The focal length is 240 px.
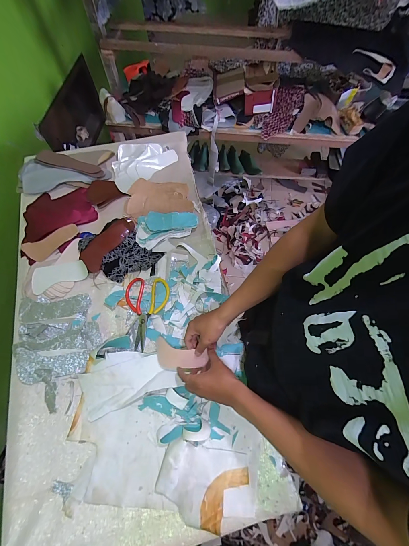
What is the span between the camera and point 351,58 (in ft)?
3.03

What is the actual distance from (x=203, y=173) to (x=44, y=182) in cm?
107.8

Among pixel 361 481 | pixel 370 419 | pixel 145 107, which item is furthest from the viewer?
pixel 145 107

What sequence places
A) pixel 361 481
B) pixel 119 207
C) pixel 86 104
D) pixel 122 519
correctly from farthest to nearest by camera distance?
pixel 86 104, pixel 119 207, pixel 122 519, pixel 361 481

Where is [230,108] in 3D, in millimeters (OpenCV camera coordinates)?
(122, -783, 1124)

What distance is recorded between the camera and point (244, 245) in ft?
5.29

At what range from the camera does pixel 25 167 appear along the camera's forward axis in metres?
0.81

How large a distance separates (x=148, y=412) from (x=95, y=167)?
2.619 ft

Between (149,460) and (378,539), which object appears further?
(149,460)

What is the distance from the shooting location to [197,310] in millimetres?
674

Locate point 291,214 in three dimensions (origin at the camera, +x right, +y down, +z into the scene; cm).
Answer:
(64.2, -42.6, 173.0)

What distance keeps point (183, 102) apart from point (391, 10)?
0.90m

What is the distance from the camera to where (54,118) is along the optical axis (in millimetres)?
1380

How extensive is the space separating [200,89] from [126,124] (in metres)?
0.39

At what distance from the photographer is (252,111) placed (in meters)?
1.12

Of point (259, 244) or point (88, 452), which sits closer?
point (88, 452)

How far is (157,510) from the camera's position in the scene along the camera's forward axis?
503mm

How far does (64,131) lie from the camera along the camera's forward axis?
4.891ft

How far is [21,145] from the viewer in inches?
42.16

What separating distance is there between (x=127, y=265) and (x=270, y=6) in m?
1.16

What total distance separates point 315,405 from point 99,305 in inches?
23.11

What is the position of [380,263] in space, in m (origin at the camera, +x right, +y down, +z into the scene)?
(0.171, -0.009, 0.230)

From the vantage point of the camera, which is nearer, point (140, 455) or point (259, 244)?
point (140, 455)
